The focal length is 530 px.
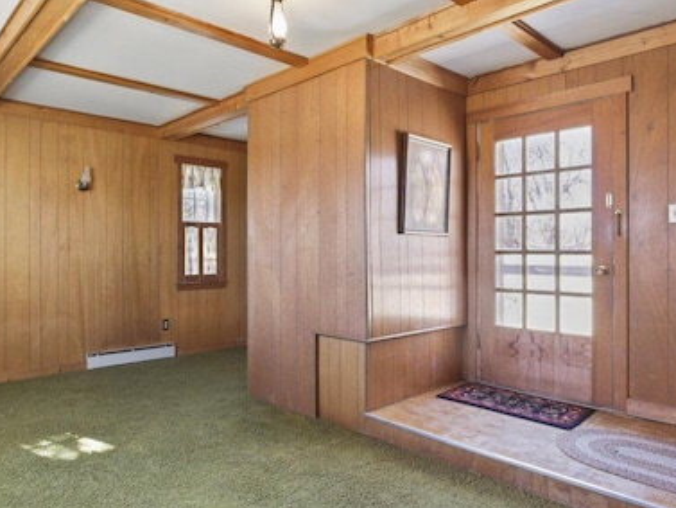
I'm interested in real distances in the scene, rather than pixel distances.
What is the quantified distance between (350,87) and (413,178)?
2.40 feet

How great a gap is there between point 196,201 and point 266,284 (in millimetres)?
2225

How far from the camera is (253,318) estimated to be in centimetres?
398

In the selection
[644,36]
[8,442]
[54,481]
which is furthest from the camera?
[644,36]

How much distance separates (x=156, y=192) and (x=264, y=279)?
2.09 m

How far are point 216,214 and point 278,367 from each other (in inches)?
104

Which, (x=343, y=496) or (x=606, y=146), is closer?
(x=343, y=496)

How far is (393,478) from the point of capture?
2679 millimetres

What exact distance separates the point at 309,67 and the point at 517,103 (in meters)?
1.49

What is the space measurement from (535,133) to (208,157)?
343 centimetres

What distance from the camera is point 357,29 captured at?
3176mm

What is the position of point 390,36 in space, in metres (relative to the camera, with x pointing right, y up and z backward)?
(0.29, 1.30, -3.22)

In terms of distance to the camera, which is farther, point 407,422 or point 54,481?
point 407,422

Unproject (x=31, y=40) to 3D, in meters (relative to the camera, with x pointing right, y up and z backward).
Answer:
(-1.76, 1.23, -2.80)

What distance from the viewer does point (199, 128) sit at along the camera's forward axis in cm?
493

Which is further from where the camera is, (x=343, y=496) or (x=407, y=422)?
(x=407, y=422)

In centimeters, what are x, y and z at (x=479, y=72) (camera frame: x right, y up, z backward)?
(100, 132, -403)

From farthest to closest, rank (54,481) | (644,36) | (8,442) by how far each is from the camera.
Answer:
(644,36) → (8,442) → (54,481)

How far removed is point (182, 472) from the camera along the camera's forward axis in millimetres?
2597

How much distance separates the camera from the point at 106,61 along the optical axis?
3442mm

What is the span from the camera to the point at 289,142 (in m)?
3.75

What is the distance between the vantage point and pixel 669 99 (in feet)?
10.9

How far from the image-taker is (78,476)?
2.48m
